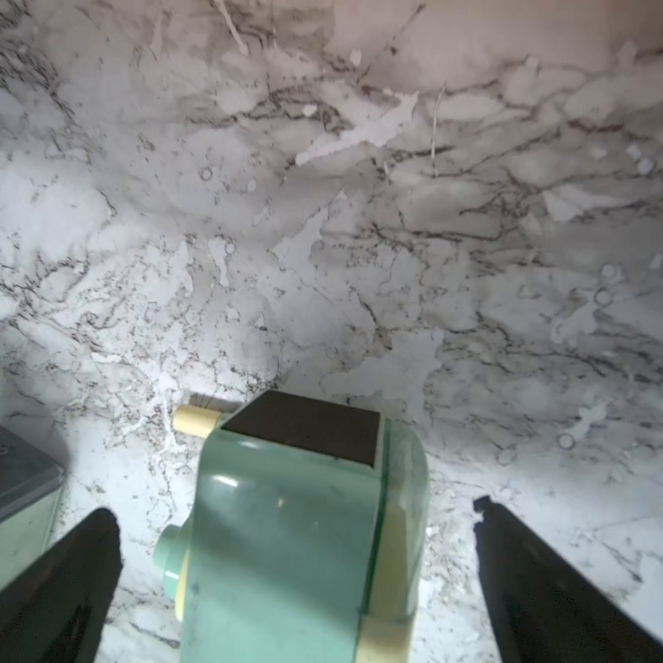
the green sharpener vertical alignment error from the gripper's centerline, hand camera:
0.4 cm down
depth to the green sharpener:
9.2 cm
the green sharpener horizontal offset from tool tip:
0.2 cm to the left
